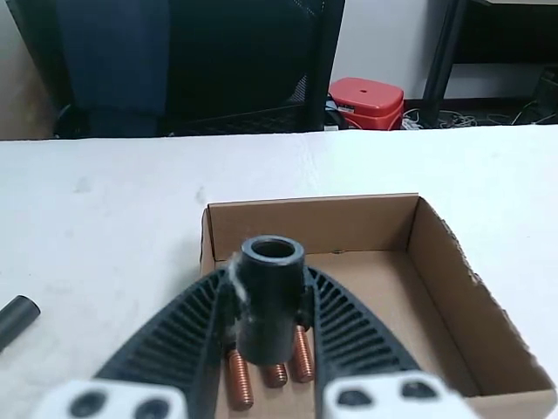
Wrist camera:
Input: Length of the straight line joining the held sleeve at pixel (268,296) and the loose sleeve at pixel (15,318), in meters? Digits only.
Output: 0.192
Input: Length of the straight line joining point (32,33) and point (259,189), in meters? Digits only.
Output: 1.293
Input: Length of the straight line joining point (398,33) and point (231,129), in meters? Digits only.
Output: 1.305
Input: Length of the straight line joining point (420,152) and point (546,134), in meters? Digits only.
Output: 0.162
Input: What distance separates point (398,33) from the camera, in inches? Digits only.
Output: 65.5
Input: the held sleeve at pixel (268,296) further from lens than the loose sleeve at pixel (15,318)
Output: No
